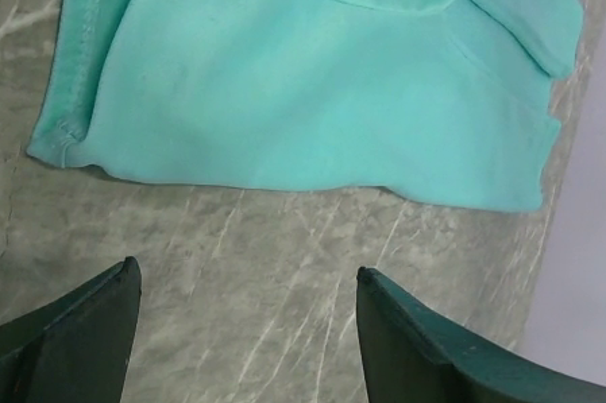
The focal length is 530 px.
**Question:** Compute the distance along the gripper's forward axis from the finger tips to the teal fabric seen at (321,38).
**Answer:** Estimated 15.7 centimetres.

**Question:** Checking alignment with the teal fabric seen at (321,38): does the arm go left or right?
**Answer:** Pretty sure it's right.

